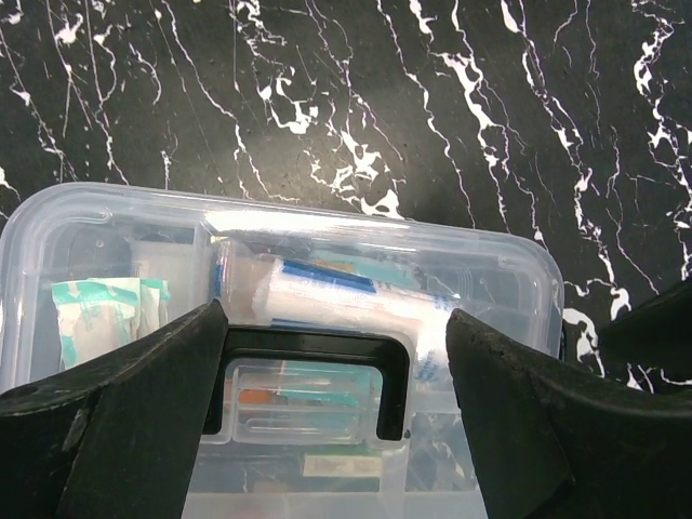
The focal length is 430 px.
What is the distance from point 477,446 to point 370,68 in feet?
0.857

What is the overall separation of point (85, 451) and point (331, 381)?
0.101 m

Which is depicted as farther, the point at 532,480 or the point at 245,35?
the point at 245,35

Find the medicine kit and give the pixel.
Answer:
[487,270]

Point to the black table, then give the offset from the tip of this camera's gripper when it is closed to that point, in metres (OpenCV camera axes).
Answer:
(433, 108), offset (0.071, -0.130, 0.158)

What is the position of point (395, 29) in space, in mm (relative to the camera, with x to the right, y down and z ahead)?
(41, -166, 300)

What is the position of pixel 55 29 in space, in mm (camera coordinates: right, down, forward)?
(-174, -144, 258)

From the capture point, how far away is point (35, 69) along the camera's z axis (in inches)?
10.09

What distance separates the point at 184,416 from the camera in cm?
11.2

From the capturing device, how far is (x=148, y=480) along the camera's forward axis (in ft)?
0.304

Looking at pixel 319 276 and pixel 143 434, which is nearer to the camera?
pixel 143 434

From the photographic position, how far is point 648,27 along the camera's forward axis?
13.44 inches

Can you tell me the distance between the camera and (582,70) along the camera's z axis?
33.0 cm

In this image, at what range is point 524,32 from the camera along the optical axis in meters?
0.320

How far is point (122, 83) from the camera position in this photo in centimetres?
26.6

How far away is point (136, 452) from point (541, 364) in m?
0.088

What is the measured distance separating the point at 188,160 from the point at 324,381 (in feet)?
0.603

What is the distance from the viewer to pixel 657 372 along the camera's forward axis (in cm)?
35.0

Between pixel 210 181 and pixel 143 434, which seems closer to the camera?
pixel 143 434
